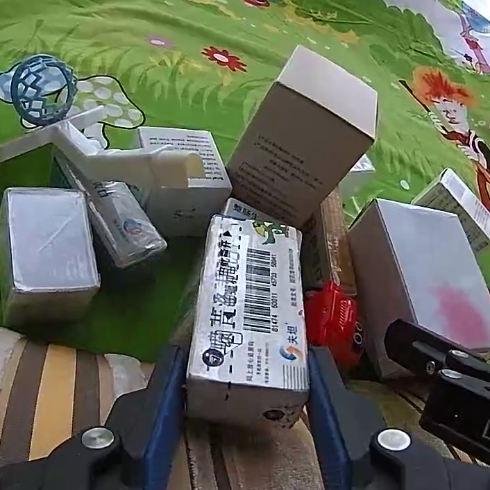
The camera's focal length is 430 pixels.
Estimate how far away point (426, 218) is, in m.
0.22
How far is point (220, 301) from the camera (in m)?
0.12
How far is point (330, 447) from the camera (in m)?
0.08
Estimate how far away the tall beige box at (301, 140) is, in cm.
19.2
